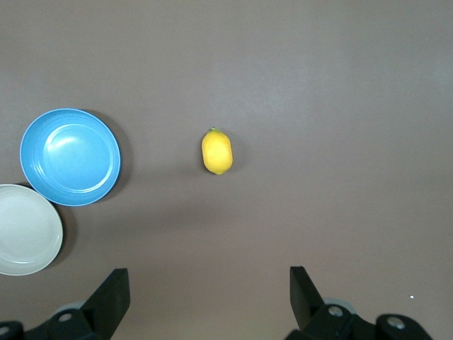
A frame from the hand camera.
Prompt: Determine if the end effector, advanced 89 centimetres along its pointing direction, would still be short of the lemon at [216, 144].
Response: No.

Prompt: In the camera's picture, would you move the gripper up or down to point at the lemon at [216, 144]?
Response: Up.

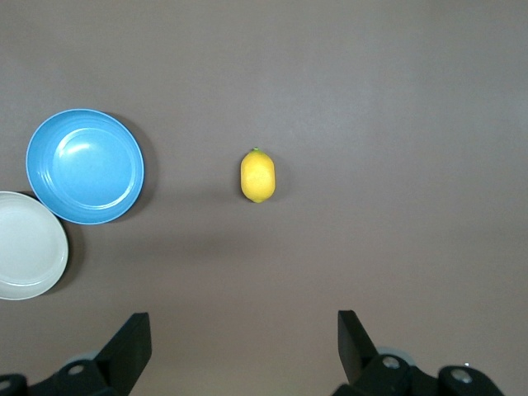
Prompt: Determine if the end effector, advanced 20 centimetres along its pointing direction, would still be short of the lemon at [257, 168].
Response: Yes.

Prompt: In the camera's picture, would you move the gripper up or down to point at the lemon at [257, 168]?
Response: Up.

